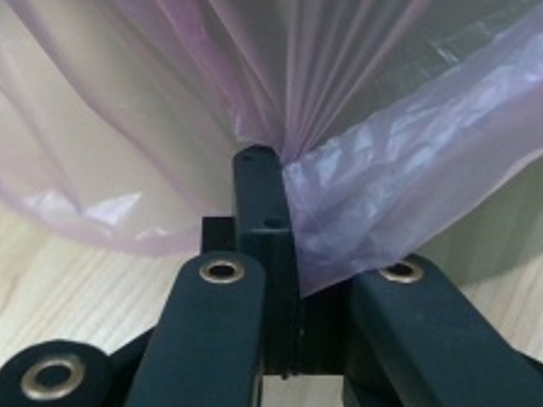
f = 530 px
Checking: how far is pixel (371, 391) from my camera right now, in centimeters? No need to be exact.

Pixel (371, 391) sits about 8 cm away.

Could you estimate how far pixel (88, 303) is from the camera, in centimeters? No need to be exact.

Somewhere near 20 cm.

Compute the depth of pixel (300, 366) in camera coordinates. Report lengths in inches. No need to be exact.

It's about 4 in away.

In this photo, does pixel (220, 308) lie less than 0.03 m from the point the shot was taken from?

Nope.

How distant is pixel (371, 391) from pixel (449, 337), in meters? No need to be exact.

I get 0.02 m.

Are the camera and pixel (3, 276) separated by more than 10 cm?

Yep.

